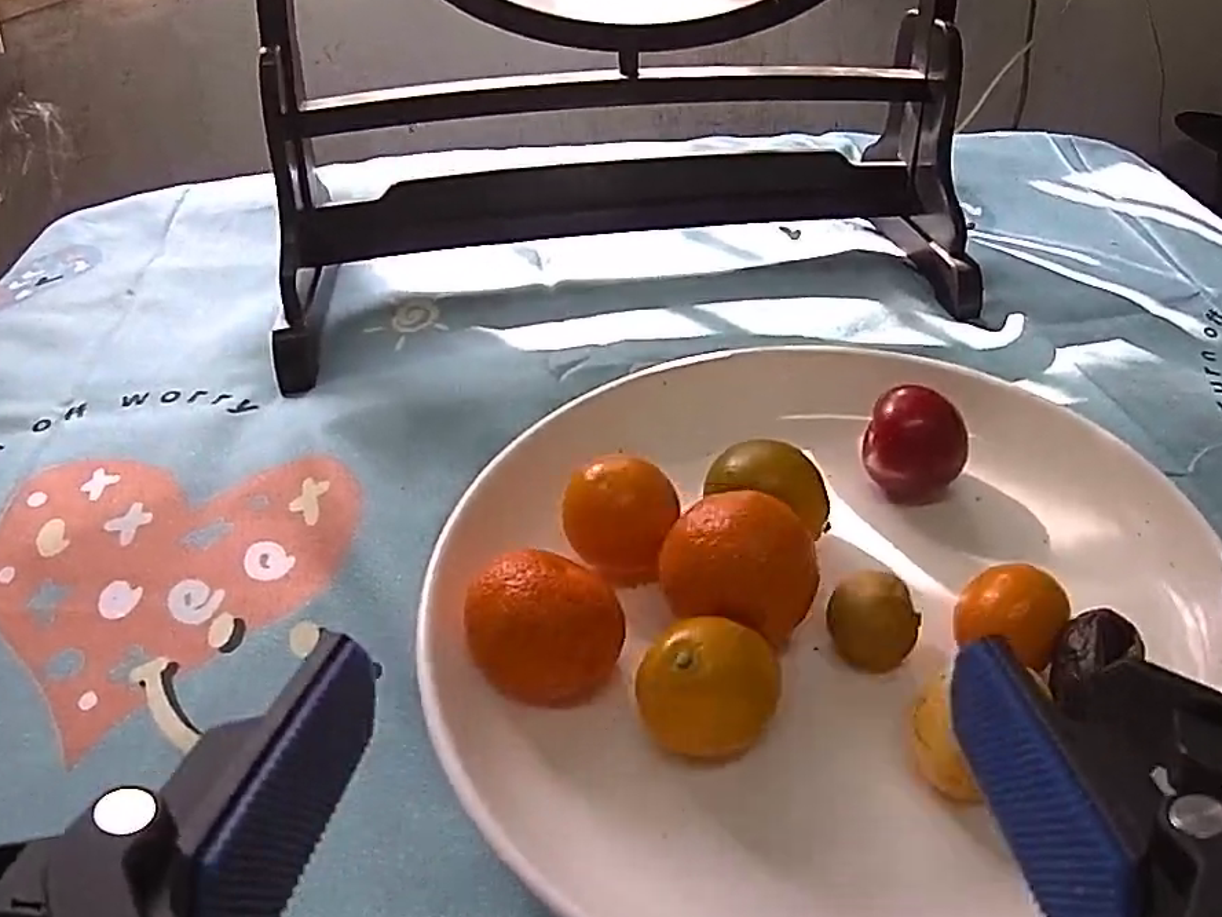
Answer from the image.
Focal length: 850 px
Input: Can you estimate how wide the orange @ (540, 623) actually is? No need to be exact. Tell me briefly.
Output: 43 millimetres wide.
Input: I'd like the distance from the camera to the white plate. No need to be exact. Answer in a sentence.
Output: Its depth is about 186 millimetres.
